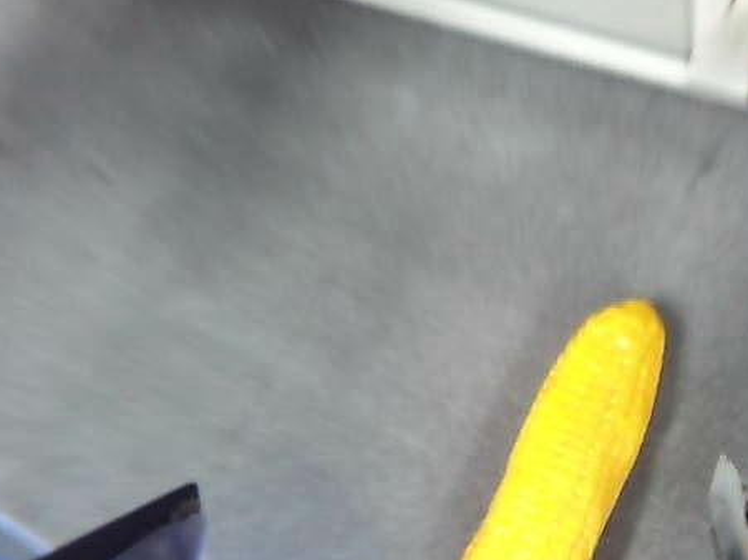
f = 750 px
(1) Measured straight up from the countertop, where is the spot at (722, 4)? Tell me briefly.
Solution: Its height is 3.1 in.
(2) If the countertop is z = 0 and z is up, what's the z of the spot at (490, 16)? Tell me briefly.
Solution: It's 1.4 in up.
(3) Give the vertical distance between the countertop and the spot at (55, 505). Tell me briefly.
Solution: It's 0.0 in up.
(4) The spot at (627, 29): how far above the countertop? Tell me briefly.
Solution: Its height is 2.0 in.
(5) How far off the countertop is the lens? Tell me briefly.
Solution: It's 10.8 in up.
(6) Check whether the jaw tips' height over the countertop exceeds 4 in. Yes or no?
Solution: Yes.
